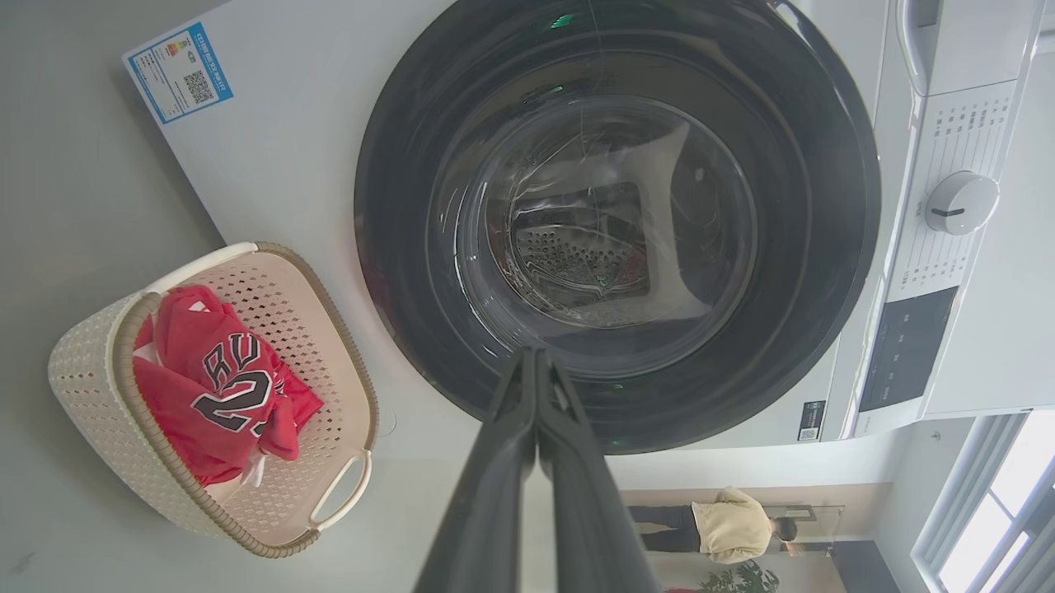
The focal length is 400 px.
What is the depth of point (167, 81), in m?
0.35
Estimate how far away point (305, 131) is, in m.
0.36
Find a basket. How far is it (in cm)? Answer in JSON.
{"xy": [82, 388], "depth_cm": 27.1}
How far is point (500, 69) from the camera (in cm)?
28.9
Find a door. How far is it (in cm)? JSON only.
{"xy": [823, 204], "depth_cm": 31.4}
